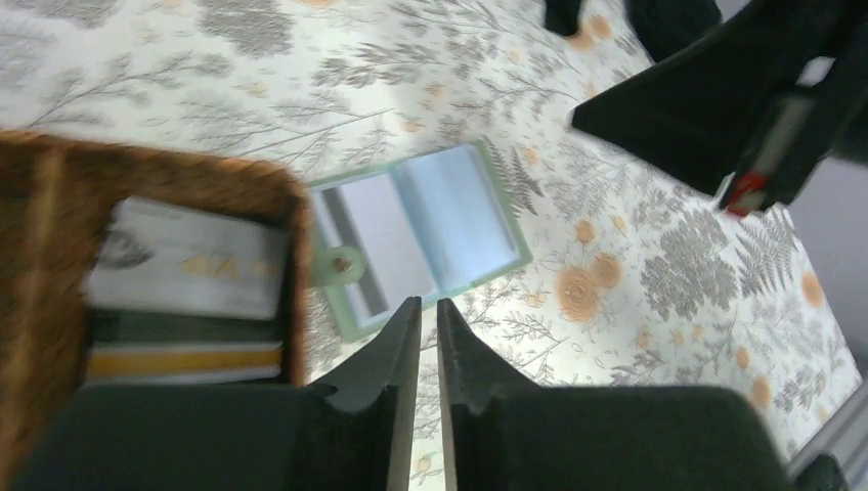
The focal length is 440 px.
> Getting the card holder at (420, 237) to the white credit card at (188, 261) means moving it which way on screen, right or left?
left
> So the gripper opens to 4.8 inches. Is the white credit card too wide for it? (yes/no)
no
